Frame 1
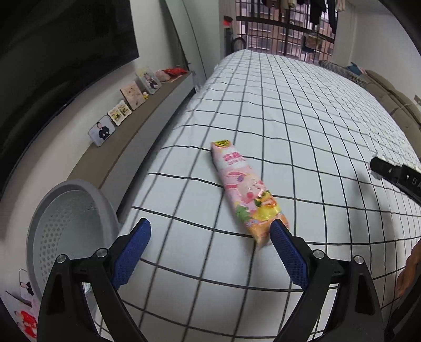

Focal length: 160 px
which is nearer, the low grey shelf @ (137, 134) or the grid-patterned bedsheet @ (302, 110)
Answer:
The grid-patterned bedsheet.
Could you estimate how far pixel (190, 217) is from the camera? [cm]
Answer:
14.6 cm.
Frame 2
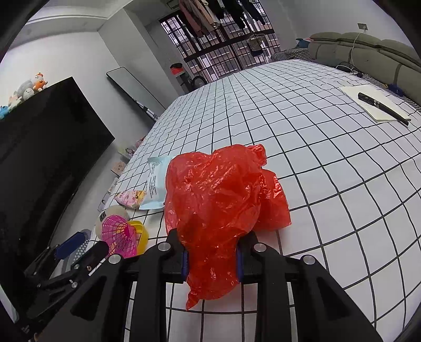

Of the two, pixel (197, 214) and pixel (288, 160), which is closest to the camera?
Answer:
Pixel (197, 214).
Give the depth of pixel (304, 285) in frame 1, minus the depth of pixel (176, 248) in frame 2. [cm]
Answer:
-2.7 cm.
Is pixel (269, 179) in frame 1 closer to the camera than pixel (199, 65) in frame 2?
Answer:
Yes.
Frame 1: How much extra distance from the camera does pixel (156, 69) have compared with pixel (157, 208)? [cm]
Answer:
110.6 cm.
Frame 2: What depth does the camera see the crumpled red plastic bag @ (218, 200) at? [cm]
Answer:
8.3 cm.
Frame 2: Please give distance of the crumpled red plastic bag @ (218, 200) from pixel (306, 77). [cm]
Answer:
53.3 cm.
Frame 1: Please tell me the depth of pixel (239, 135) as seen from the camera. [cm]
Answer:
21.6 cm.
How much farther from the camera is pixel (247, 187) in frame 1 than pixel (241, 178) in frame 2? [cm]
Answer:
5.4 cm.
